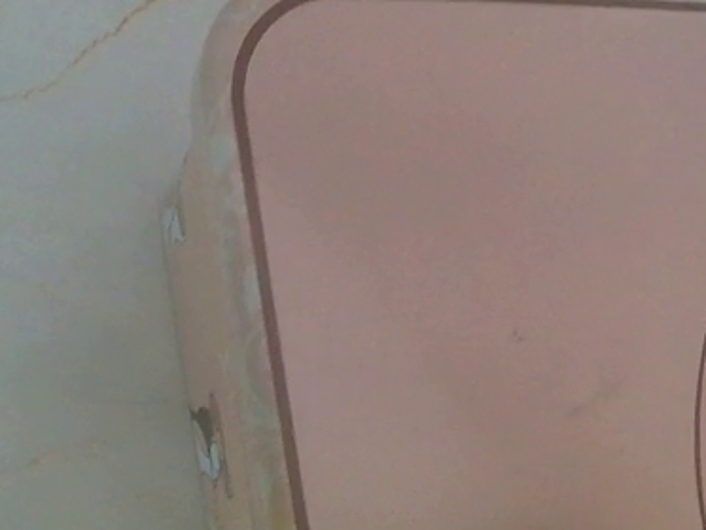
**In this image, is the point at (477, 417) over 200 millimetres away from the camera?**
no

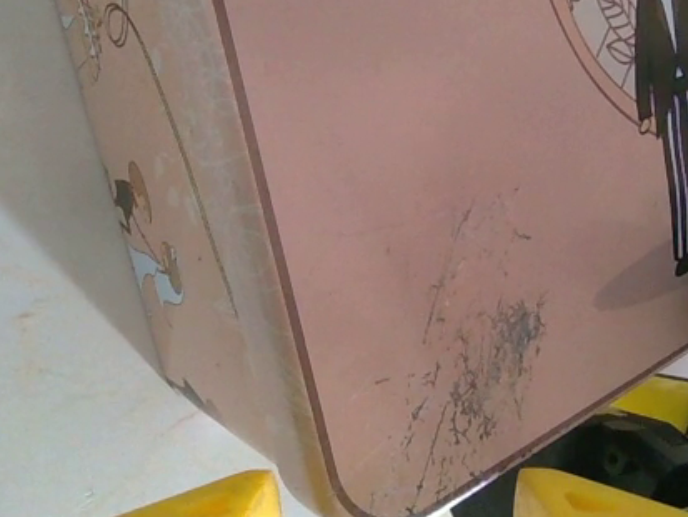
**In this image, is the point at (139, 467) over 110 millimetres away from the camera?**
yes

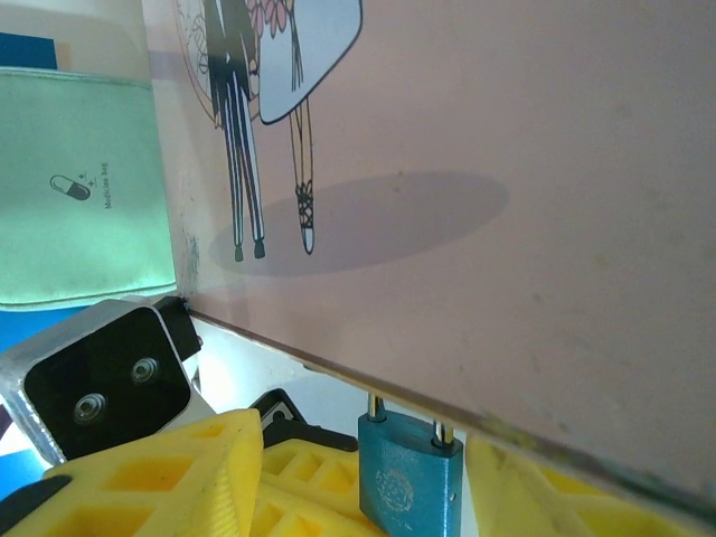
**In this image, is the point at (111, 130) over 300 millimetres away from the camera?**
yes

